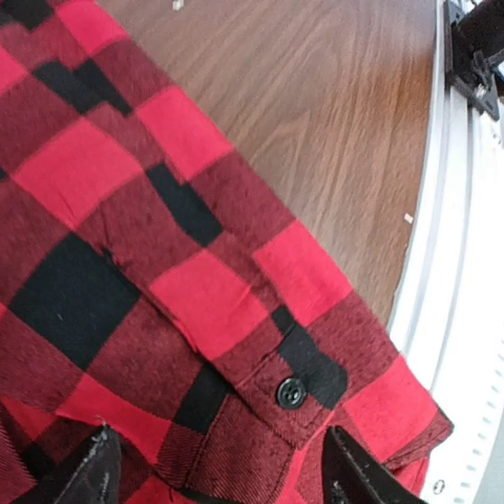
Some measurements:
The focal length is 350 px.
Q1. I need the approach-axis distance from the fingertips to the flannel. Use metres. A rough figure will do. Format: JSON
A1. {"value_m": 0.04}

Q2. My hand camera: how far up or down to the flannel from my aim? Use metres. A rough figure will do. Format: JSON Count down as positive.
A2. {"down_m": -0.04}

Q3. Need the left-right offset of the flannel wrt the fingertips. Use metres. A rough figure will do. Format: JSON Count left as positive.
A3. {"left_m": 0.05}

